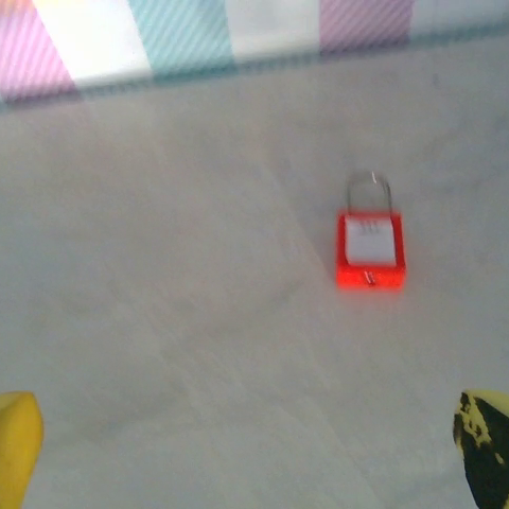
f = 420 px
Advance the TCP 30 cm along its approach direction: would it remain short of the padlock at pixel (370,246)?
Nope
To get my fingers lined up with the padlock at pixel (370,246), which way and how far do I move sideways?
I'd say 7.4 cm right.
